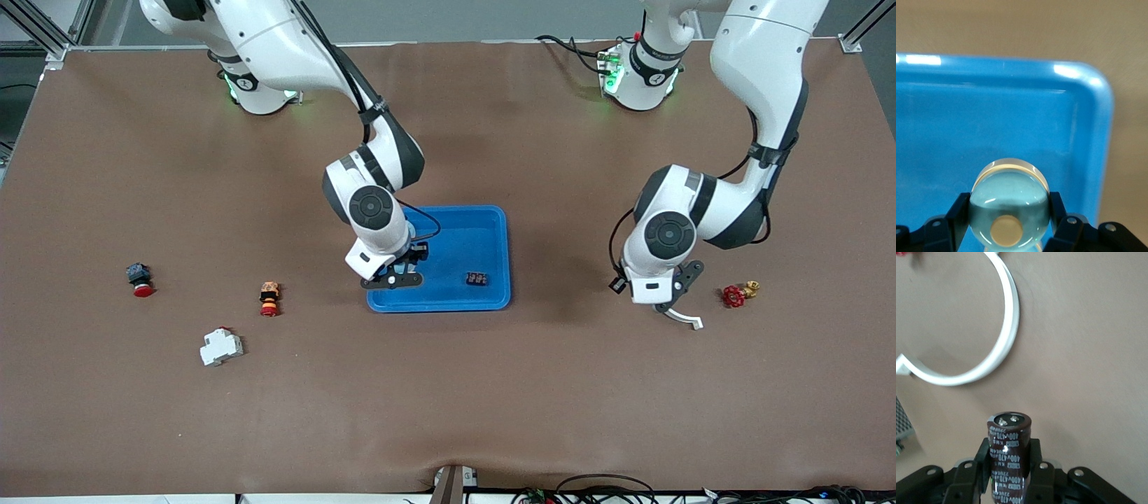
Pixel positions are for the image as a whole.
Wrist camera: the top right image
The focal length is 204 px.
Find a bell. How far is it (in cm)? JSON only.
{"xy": [1009, 197], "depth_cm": 13.1}
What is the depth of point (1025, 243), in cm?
13.0
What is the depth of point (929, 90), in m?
0.197
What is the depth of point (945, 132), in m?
0.206
